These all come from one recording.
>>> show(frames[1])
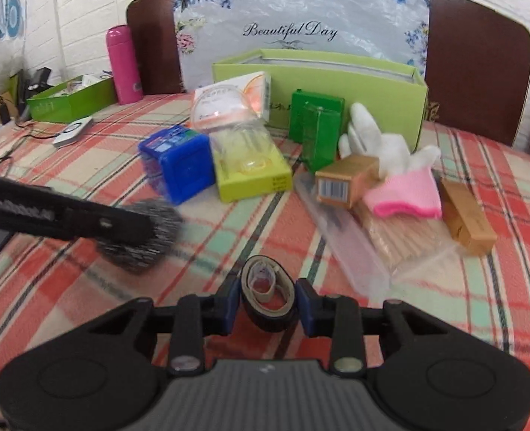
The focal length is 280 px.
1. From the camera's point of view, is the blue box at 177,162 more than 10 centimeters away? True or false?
True
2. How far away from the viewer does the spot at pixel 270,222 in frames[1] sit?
22.5 centimeters
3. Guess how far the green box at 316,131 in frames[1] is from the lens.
22.9 centimeters
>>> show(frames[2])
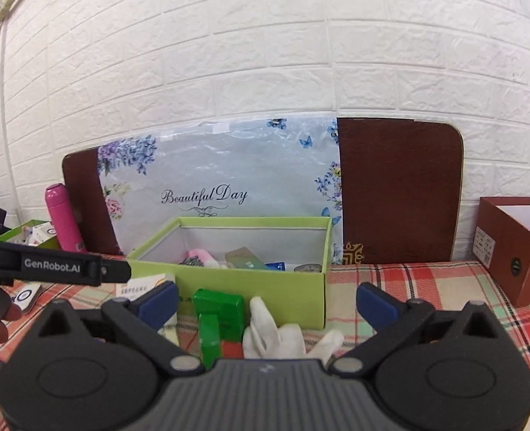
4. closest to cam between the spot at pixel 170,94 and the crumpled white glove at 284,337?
The crumpled white glove at 284,337
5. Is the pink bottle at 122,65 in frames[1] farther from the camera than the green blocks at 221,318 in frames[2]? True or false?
True
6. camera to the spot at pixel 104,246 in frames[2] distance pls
59.1 centimeters
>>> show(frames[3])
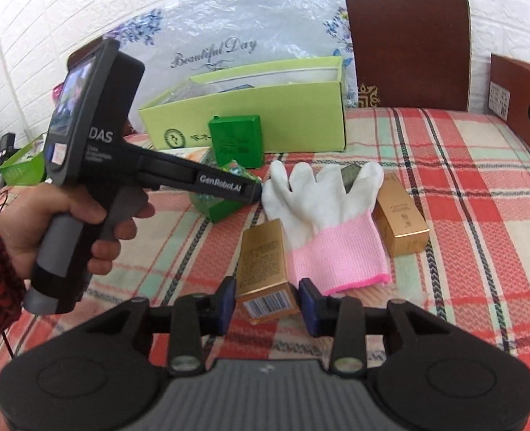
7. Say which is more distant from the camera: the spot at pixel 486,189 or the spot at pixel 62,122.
The spot at pixel 486,189
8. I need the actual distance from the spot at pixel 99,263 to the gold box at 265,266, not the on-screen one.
12.2 centimeters
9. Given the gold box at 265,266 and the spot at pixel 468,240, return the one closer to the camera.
The gold box at 265,266
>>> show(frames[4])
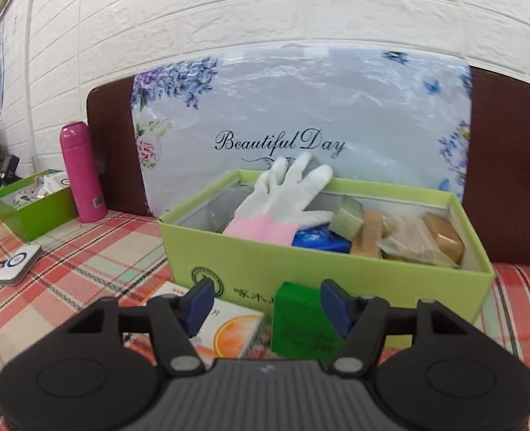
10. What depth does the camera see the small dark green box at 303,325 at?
18.3 centimeters
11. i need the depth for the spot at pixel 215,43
33.5 centimeters
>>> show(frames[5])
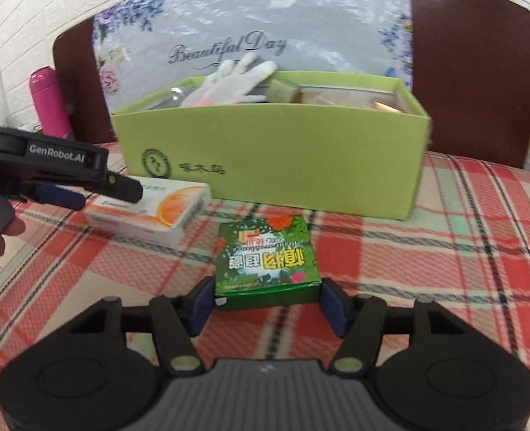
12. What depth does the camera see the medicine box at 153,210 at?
21.4 centimeters
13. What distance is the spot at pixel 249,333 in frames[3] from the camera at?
17.4 centimeters
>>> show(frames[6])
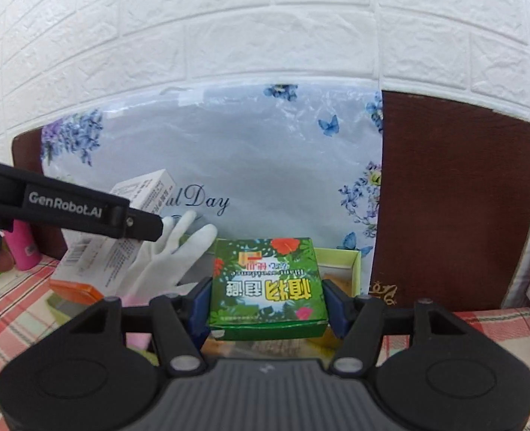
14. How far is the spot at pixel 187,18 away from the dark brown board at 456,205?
34.7 centimeters
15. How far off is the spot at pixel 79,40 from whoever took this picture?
27.2 centimeters
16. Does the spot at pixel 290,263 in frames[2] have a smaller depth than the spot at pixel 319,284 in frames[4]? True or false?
False
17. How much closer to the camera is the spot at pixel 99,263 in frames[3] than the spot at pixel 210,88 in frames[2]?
26.8 centimeters
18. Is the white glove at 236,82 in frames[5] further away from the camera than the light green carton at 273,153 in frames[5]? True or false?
True
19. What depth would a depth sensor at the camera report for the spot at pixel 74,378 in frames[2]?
4.1 centimeters
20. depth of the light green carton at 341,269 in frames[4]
18.0 centimeters
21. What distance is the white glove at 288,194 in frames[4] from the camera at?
27.7 centimeters
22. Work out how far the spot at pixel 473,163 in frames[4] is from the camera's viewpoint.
25.7 centimeters
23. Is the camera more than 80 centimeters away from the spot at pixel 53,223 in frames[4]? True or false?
False
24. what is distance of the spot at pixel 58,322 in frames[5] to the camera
14.9 centimeters
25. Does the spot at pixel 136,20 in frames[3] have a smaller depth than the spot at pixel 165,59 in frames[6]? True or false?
False
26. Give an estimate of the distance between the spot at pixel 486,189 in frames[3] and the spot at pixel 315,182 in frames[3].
19.2 centimeters
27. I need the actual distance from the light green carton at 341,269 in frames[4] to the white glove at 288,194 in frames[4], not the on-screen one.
11.6 centimeters
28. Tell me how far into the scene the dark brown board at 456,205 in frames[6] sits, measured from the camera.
23.4 centimeters
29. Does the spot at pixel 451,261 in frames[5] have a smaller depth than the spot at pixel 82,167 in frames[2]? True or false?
True
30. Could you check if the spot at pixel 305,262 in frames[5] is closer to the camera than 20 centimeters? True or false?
True
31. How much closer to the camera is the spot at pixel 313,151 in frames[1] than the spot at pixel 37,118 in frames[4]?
32.5 centimeters
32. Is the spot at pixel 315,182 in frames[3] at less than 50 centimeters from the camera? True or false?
True
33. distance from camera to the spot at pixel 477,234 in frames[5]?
18.3 centimeters
